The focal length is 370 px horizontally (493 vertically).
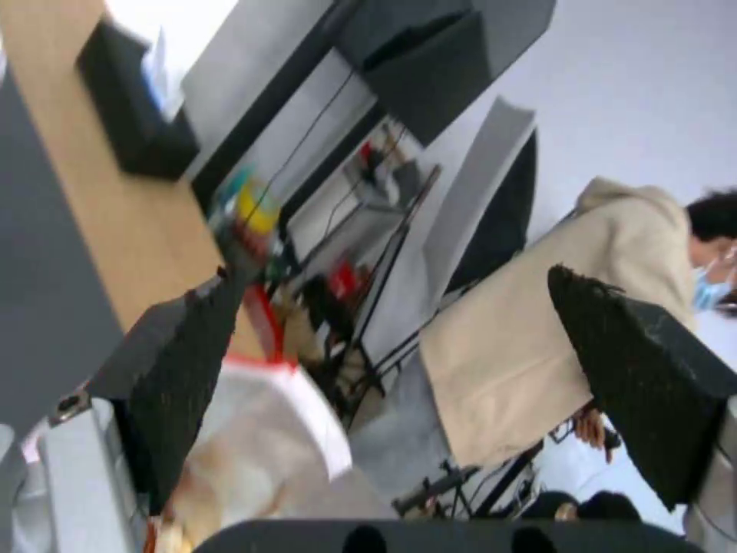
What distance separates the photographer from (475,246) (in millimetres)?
1589

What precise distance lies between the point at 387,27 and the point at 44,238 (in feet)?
2.291

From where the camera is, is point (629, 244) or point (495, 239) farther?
point (495, 239)

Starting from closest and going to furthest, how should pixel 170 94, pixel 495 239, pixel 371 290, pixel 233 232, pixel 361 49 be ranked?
pixel 170 94
pixel 361 49
pixel 233 232
pixel 495 239
pixel 371 290

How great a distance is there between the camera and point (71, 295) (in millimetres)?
526

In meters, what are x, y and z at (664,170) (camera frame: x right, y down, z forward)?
(1.703, -0.449, 2.125)

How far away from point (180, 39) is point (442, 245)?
1220 mm

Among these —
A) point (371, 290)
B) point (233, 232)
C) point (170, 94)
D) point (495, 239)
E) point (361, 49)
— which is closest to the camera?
point (170, 94)

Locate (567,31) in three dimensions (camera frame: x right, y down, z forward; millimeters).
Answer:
(1218, -1117, 2265)

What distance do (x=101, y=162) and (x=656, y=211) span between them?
3.763 ft

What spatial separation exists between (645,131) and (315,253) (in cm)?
197.3

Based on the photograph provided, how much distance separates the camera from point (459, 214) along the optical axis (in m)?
1.655

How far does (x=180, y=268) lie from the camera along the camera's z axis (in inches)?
28.24

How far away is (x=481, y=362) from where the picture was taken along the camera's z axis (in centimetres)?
92.3

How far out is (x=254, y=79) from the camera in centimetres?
93.6

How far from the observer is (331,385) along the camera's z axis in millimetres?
2266

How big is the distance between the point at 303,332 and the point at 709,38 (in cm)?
253.9

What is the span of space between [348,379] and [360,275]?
0.710 metres

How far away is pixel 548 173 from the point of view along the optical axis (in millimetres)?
2347

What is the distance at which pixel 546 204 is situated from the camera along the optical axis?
7.727 feet

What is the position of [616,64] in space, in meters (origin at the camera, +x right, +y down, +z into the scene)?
(1.461, -0.928, 2.183)

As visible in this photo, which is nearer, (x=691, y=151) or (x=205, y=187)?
(x=205, y=187)

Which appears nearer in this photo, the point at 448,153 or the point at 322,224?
the point at 322,224
